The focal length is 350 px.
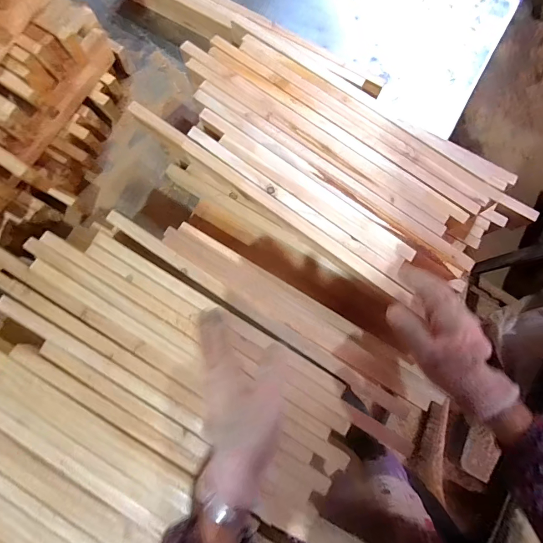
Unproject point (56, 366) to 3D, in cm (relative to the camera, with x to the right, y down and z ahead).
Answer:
(-28.6, 12.4, 47.1)

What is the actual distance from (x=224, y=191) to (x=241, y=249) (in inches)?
4.19

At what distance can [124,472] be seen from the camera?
1.493ft

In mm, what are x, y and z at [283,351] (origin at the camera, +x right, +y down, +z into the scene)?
(17, 105, 476)

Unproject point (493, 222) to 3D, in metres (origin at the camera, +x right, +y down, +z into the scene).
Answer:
(0.360, -0.082, 0.555)

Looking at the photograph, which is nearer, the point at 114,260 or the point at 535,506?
the point at 535,506

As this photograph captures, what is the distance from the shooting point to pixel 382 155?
514 mm

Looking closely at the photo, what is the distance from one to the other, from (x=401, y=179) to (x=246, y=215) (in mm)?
251

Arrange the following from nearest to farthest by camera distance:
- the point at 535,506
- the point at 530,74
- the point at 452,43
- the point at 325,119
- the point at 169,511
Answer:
the point at 535,506, the point at 169,511, the point at 325,119, the point at 452,43, the point at 530,74

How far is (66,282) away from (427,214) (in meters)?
0.53

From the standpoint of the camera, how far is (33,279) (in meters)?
0.49

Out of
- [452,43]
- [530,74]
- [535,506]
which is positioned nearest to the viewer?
[535,506]

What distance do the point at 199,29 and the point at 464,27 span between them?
54.0 cm

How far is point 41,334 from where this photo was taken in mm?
478

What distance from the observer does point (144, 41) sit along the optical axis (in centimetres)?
66.4

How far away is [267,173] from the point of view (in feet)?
1.67

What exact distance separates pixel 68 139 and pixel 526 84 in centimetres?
163.9

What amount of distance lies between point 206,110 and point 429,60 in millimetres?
483

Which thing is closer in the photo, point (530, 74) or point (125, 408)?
point (125, 408)

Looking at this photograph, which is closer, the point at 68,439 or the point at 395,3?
the point at 68,439

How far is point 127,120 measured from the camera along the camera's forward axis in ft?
2.07

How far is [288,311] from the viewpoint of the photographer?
0.54 metres

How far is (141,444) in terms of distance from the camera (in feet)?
1.51
